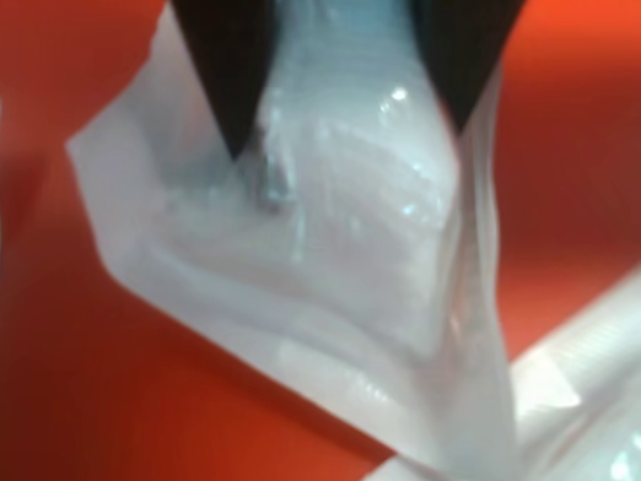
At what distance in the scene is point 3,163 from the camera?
0.117 m

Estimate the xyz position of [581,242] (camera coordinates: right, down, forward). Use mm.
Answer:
(38, 0, 109)

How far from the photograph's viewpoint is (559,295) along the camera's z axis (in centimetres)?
10.5

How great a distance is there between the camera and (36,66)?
0.126 m

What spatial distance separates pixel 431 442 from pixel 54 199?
6.7 centimetres

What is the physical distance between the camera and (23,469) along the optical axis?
9.7cm

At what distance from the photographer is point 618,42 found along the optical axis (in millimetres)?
125

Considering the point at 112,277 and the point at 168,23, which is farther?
the point at 168,23

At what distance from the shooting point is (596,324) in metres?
0.103

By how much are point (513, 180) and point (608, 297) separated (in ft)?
0.070

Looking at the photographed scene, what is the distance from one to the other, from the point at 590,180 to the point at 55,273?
3.14 inches

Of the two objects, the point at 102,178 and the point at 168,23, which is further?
the point at 168,23

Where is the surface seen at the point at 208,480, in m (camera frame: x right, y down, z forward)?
(-0.014, 0.030, 0.095)

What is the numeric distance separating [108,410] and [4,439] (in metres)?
0.014

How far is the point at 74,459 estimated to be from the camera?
9.7cm

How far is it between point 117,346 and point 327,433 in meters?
0.031

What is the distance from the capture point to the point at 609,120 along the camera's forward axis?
4.62 inches

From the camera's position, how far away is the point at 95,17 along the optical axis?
0.131 meters

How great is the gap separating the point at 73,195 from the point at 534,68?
76 mm

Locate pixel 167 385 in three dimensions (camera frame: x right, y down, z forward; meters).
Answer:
(-0.020, 0.019, 0.101)

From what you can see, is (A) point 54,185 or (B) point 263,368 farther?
(A) point 54,185
